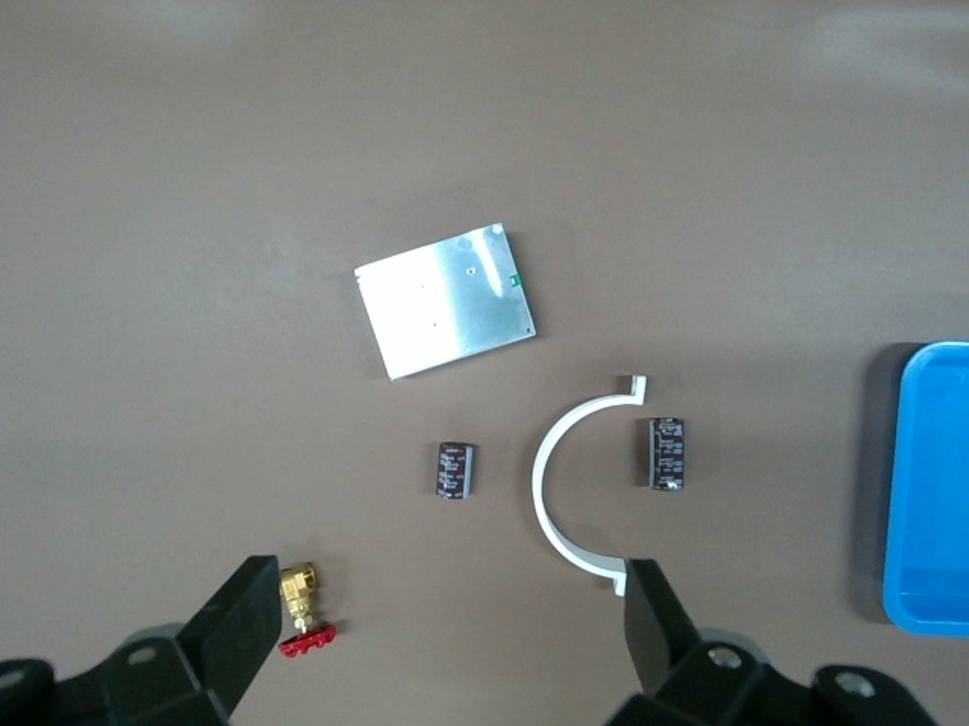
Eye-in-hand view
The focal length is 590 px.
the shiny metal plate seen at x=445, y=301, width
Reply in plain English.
The breadth of the shiny metal plate seen at x=445, y=301 is about 13.1 centimetres.
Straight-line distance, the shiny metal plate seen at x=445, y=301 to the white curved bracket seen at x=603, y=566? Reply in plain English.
Taking depth into account, the shiny metal plate seen at x=445, y=301 and the white curved bracket seen at x=603, y=566 are 27.6 centimetres apart.
